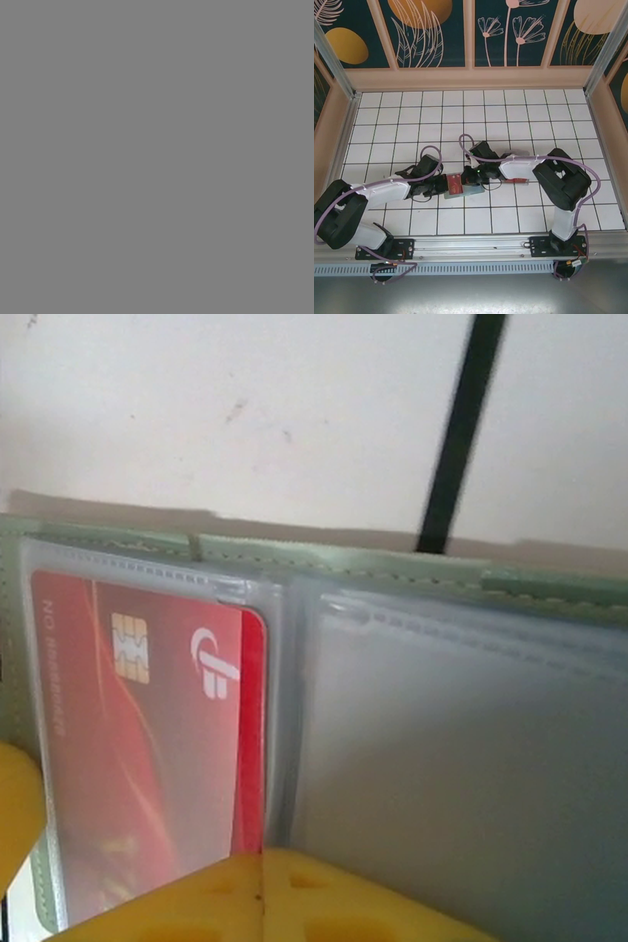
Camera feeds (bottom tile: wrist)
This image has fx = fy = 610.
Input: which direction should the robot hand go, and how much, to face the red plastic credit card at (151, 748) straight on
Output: 2 cm to the left, 1 cm up
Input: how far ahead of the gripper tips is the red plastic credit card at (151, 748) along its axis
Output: 2 cm
